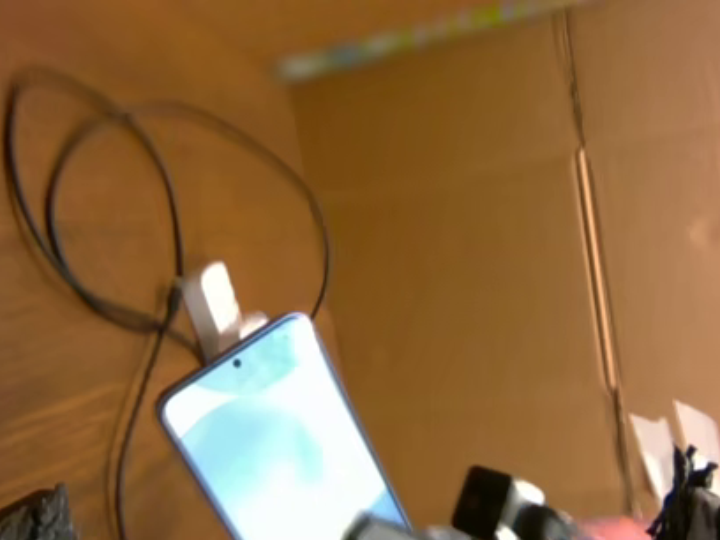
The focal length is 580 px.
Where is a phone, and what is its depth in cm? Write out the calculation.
Location: (263, 429)
Endpoints: (228, 529), (367, 442)
Apparent size = √((367 - 228)² + (529 - 442)²) = 164 px
True size ≈ 7.1 cm
Depth = focal length × true size / apparent size = 580 × 7.1 / 164 = 25.1 cm
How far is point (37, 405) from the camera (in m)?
0.356
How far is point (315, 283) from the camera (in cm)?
93.0
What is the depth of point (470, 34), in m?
0.881
